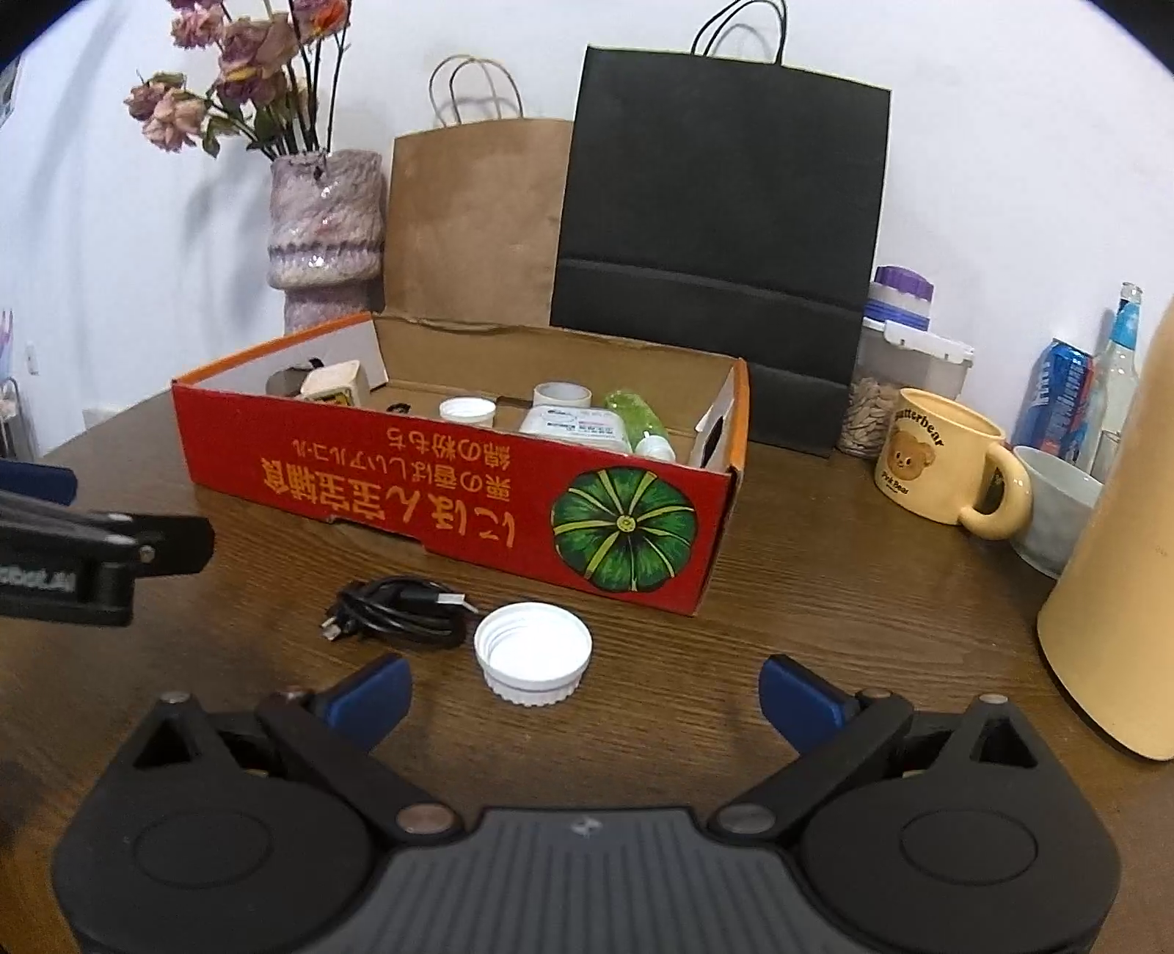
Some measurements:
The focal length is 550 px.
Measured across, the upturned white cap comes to 4.1 cm.
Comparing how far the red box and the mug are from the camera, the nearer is the red box.
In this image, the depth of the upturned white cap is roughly 19.0 cm.
